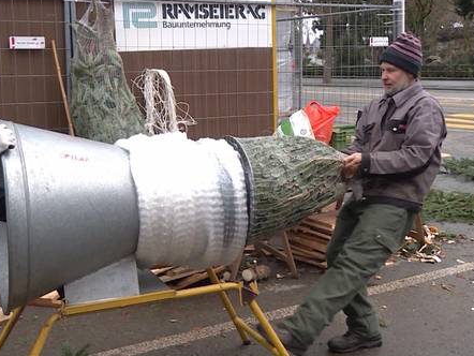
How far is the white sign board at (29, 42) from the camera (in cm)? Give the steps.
Endpoints: (8, 42), (45, 42)
True size: about 32.2 cm
Apparent size = 45 - 8 = 37 px
Focal length: about 610 px
Depth = focal length * true size / apparent size = 610 * 32.2 / 37 = 530.9 cm
